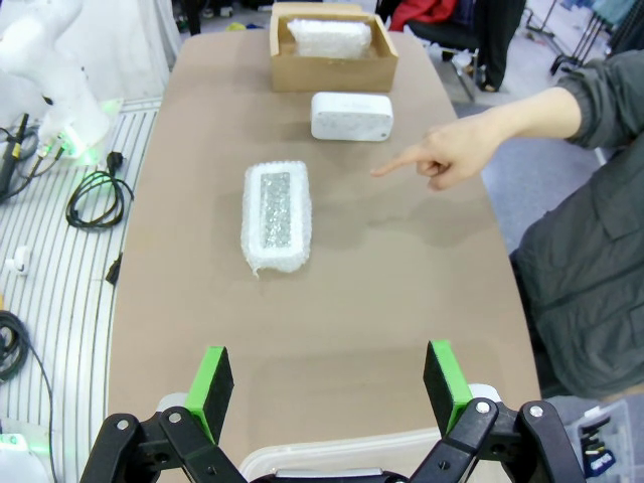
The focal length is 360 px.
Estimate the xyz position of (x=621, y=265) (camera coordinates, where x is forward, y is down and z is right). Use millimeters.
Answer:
(419, 24, 446)

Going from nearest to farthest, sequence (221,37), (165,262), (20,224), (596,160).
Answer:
(165,262) → (20,224) → (221,37) → (596,160)

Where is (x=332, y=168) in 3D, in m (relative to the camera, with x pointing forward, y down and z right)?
(0.594, -0.132, 0.016)

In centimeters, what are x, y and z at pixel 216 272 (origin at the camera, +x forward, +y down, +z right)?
(49.6, 3.2, -14.7)

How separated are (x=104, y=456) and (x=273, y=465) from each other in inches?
11.57

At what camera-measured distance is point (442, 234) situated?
1.799ft

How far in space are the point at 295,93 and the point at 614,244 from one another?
632 millimetres

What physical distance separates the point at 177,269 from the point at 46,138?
0.571 m

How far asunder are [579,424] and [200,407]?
1642 millimetres

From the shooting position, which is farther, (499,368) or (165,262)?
(165,262)

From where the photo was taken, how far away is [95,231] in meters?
0.658

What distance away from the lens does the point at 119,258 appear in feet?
2.013

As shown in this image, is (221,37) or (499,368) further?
(221,37)

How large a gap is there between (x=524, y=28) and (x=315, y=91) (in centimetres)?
370.4

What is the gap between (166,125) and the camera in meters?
0.625

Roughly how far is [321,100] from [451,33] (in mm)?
1768

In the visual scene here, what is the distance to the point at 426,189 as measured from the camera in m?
0.587

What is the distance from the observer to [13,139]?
69.1 cm

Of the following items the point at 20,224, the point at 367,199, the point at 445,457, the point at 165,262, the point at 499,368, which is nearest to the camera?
the point at 445,457

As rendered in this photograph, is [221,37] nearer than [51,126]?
No

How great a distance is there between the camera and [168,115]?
0.639 meters

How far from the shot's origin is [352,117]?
22.54 inches

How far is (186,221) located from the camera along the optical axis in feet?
1.743
